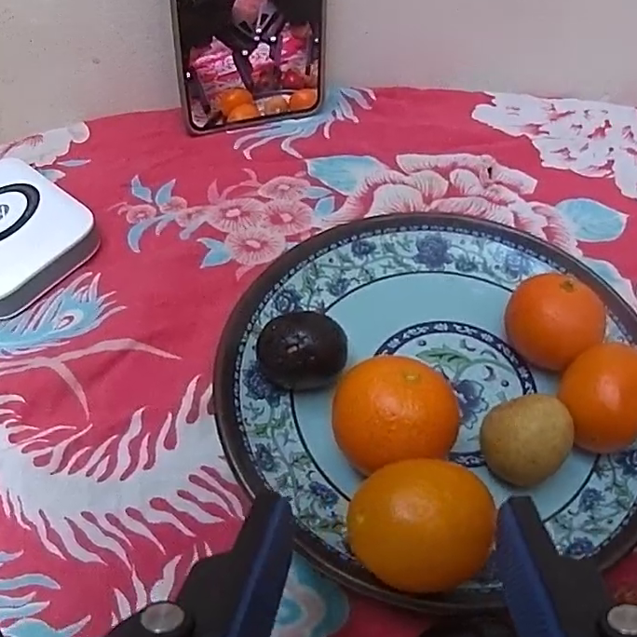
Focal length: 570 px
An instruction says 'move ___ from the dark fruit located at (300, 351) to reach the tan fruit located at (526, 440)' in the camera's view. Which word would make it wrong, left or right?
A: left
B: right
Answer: A: left
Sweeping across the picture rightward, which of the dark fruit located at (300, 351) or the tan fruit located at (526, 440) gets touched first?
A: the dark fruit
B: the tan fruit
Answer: A: the dark fruit
